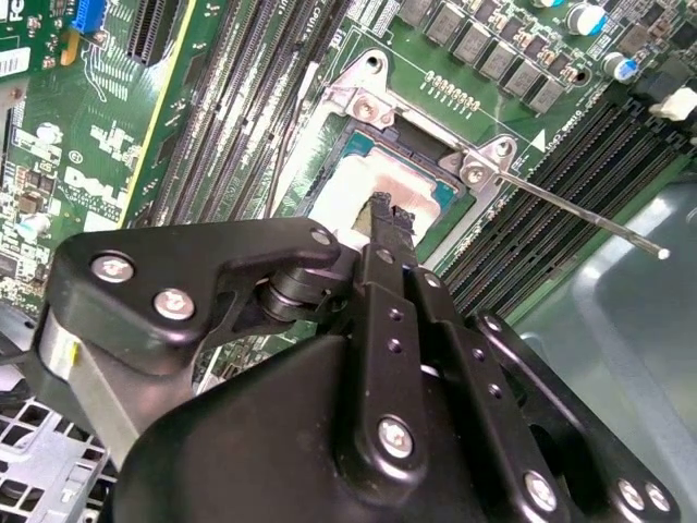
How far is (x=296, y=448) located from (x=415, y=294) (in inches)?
2.42

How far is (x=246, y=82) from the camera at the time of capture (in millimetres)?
147

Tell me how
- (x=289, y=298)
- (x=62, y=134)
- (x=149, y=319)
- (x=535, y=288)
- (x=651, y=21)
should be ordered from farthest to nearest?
1. (x=535, y=288)
2. (x=62, y=134)
3. (x=651, y=21)
4. (x=289, y=298)
5. (x=149, y=319)

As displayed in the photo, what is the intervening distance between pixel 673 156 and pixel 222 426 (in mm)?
173

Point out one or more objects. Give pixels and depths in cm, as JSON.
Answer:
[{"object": "thin metal locking lever", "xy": [588, 218], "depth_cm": 11.5}]

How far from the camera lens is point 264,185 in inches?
6.63

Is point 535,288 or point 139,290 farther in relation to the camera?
point 535,288

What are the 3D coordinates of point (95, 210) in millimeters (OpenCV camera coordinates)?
(-106, -20, 181)

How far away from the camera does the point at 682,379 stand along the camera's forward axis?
0.431 feet

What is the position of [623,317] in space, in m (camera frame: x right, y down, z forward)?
(0.103, 0.022, 0.159)

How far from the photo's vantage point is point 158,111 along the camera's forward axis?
0.402 ft

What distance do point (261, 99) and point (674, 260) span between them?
156 mm

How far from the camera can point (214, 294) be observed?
0.08 metres

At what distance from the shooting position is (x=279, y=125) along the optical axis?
155mm

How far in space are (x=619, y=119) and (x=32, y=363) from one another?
0.18m

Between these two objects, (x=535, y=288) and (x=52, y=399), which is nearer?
(x=52, y=399)

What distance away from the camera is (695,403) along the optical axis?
12.5 centimetres

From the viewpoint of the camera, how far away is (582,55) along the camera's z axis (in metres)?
0.14
